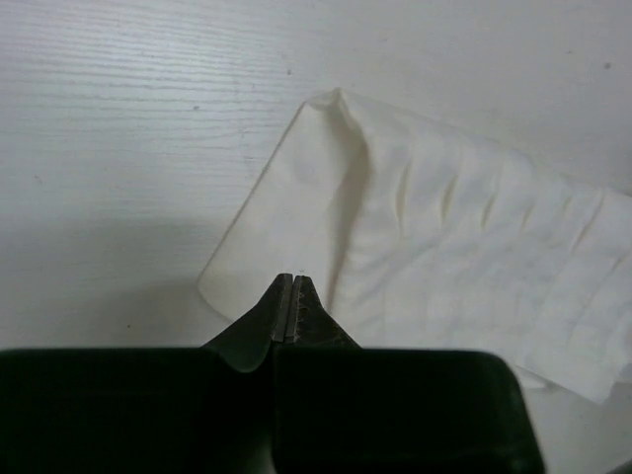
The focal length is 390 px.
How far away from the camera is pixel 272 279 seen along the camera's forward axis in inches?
9.51

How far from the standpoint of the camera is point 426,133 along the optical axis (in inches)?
9.89

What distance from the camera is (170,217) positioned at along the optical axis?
0.210 metres

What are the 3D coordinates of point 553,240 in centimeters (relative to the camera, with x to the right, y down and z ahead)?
(21.1, 0.0, 33.1)

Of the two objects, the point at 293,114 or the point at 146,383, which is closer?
the point at 146,383

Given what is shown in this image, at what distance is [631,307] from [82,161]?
50.8 centimetres

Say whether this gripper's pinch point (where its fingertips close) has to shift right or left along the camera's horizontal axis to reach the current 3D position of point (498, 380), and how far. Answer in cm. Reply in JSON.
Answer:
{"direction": "right", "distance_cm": 2.2}

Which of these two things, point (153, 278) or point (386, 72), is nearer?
point (153, 278)

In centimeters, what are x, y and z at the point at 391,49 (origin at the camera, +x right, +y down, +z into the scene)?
(5.3, -12.2, 24.7)

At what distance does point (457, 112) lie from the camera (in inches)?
11.00

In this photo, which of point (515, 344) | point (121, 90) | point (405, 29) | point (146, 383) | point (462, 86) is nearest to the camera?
point (146, 383)

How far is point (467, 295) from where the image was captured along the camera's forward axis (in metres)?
0.309

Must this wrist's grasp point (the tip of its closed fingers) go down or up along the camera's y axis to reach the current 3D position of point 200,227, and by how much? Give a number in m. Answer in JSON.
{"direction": "up", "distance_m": 0.024}

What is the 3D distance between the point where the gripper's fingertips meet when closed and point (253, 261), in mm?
89

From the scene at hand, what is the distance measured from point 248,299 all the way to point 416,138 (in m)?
0.146

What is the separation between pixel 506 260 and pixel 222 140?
244mm

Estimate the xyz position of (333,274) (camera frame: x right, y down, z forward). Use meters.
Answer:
(0.016, 0.022, 0.257)

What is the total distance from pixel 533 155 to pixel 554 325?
0.166m

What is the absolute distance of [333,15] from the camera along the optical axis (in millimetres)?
226

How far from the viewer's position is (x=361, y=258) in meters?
0.254

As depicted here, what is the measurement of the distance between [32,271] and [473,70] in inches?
11.94

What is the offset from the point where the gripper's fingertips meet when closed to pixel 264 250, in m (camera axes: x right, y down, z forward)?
(-0.022, -0.011, 0.087)

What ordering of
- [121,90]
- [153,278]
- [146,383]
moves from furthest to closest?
[153,278], [121,90], [146,383]

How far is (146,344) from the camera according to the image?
0.217 m

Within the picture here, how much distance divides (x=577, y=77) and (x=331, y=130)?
244 mm

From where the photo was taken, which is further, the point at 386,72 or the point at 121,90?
the point at 386,72

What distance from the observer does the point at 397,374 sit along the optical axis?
0.033 m
